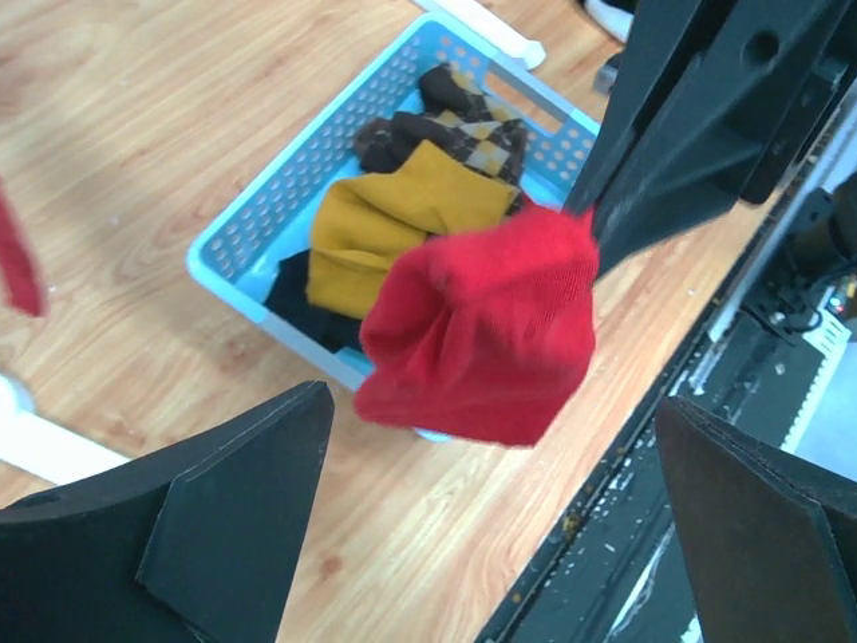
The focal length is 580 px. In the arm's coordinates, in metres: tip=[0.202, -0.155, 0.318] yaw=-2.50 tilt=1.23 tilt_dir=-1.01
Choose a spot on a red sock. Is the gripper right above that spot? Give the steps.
Red sock: pixel (477, 328)
Spot straight below the gripper: (460, 422)
Offset right in the image ≈ -0.004 m
Offset up in the image ≈ 0.017 m
Image right, in the arm's axes = (cos(yaw), sin(yaw)) = (cos(-2.50), sin(-2.50)) = (-0.801, -0.598)
Image up, in the arm's axes = (-sin(yaw), cos(yaw)) = (0.598, -0.801)
Move = offset right × image right + offset up × image up = -0.004 × (-0.801, -0.598) + 0.017 × (0.598, -0.801) = (0.013, -0.011) m
New position = tip + move = (0.202, -0.155) + (0.013, -0.011) = (0.215, -0.166) m
Distance to move = √(0.013² + (-0.011)²) = 0.017 m
Lined up (within 0.02 m)? 0.017 < 0.02, so yes
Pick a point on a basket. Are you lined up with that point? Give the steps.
Basket: pixel (260, 231)
Spot straight below the gripper: (460, 422)
Offset right in the image ≈ -0.112 m
Offset up in the image ≈ 0.176 m
Image right, in the arm's axes = (cos(yaw), sin(yaw)) = (cos(-2.50), sin(-2.50)) = (-0.801, -0.598)
Image up, in the arm's axes = (-sin(yaw), cos(yaw)) = (0.598, -0.801)
Move = offset right × image right + offset up × image up = -0.112 × (-0.801, -0.598) + 0.176 × (0.598, -0.801) = (0.195, -0.074) m
New position = tip + move = (0.202, -0.155) + (0.195, -0.074) = (0.397, -0.229) m
Distance to move = √(0.195² + (-0.074)²) = 0.209 m
Lined up (within 0.02 m)? 0.209 ≥ 0.02, so no
